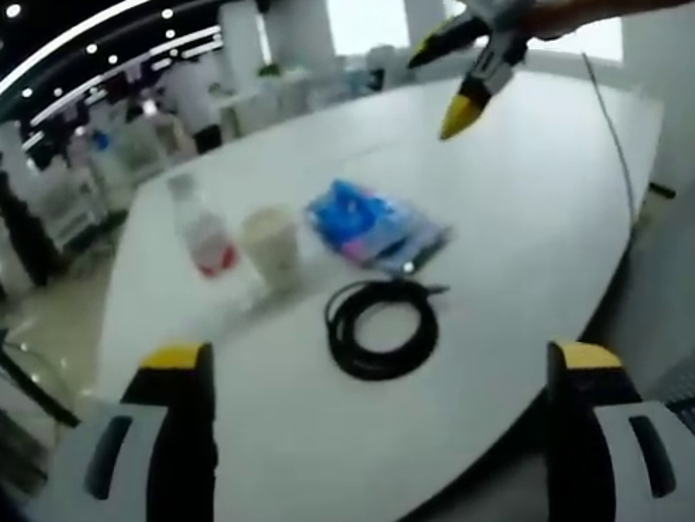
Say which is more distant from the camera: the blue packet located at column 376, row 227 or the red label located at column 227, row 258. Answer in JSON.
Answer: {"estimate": "blue packet"}
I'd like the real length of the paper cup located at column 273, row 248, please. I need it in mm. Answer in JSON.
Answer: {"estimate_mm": 100}
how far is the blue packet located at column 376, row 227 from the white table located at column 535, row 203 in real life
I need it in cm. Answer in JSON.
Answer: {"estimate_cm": 25.6}
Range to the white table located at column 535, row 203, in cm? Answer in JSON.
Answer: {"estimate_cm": 41.5}
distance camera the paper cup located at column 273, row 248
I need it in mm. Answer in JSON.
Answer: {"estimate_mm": 304}
